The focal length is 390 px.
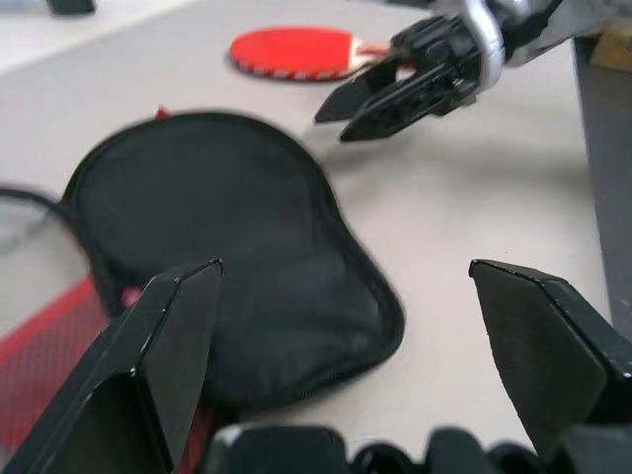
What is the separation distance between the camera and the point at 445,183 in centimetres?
30.7

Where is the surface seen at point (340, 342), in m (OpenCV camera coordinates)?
(0.012, 0.050, 0.188)

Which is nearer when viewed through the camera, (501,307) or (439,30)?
(501,307)

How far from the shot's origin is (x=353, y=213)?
276 mm

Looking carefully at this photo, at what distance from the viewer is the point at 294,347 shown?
0.184 metres

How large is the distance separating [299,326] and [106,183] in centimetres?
16.0

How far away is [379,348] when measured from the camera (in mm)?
186

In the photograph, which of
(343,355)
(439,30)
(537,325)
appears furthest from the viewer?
(439,30)

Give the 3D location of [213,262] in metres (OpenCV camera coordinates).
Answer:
(-0.026, 0.006, 0.101)

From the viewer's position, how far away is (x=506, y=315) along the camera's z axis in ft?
0.285

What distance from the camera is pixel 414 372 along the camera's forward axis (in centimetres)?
19.6

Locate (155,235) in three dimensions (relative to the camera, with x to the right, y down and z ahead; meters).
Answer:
(-0.093, -0.002, 0.225)

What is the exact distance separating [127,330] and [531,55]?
316mm

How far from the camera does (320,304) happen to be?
0.204m

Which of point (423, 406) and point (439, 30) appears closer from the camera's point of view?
point (423, 406)

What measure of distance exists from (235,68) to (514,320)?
17.45 inches

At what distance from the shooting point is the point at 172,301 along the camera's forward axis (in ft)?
0.234

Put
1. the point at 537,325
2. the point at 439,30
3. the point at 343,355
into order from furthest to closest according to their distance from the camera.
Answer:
the point at 439,30 → the point at 343,355 → the point at 537,325

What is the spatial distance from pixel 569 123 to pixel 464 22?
224mm

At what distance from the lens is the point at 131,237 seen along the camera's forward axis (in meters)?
0.221

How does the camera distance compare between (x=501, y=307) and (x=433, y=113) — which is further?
(x=433, y=113)

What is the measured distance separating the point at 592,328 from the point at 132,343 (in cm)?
7.7

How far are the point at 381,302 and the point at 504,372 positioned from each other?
0.119 metres
